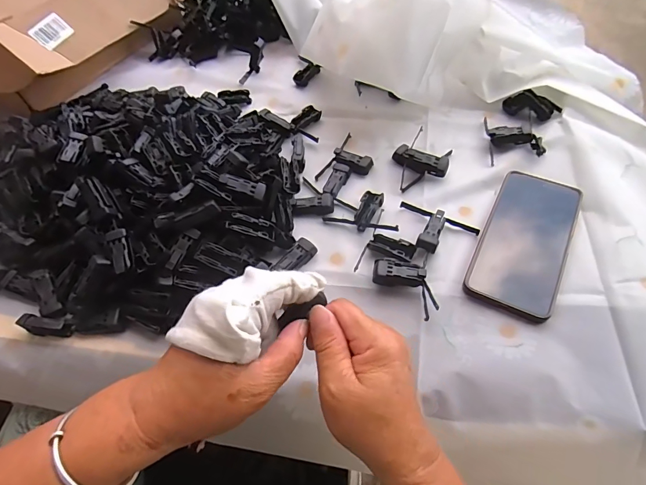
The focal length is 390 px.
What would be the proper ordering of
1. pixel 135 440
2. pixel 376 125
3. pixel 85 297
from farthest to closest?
pixel 376 125 > pixel 85 297 > pixel 135 440

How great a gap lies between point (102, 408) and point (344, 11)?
0.456m

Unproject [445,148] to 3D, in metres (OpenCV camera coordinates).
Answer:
(0.149, -0.115, 0.475)

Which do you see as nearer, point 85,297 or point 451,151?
point 85,297

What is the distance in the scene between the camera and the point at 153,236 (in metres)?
0.369

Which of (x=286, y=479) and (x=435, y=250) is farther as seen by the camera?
(x=286, y=479)

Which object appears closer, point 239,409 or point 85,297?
point 239,409

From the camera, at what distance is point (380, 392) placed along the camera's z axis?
23.1 centimetres

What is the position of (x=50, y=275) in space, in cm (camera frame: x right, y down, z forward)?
(-27.2, 3.3, 38.7)

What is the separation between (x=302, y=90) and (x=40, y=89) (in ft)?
1.185

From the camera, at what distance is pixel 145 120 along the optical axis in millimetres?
435

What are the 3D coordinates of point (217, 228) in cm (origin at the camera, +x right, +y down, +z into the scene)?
(-10.4, -1.3, 38.4)

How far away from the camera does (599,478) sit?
0.294m

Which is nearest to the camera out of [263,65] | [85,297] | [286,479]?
[85,297]

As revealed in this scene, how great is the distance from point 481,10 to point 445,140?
6.14 inches

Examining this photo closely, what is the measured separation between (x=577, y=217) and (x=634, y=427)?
7.87 inches

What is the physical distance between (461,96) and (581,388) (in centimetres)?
37.1

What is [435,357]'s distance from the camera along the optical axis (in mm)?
333

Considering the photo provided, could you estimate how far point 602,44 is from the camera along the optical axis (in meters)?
1.400

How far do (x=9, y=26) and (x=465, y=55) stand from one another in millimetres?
578

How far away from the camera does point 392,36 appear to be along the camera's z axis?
427 millimetres

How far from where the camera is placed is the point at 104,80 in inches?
23.54

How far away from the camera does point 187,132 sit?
43.1cm
